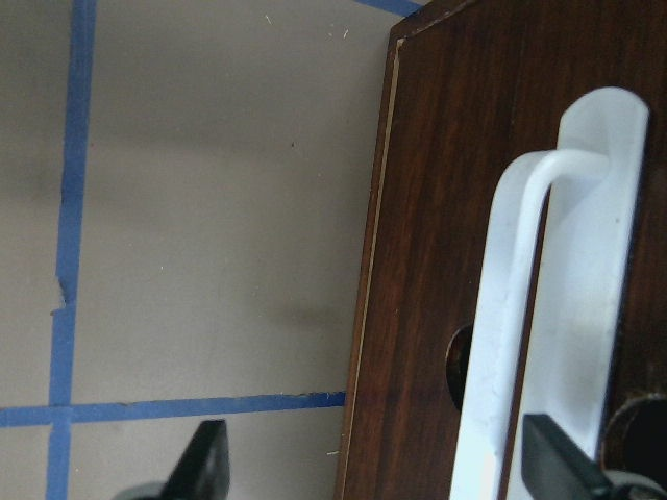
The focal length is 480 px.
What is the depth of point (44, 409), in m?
0.240
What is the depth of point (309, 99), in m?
0.275
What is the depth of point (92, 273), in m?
0.242
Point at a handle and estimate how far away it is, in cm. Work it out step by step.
Location: (589, 172)
Opposite edges: (480, 286), (617, 306)
Span in pixels = √((617 − 480)² + (306 − 286)²) = 138 px
Actual span ≈ 3.9 cm
Depth = focal length × actual span / span in pixels = 480 × 3.9 / 138 = 13.6 cm
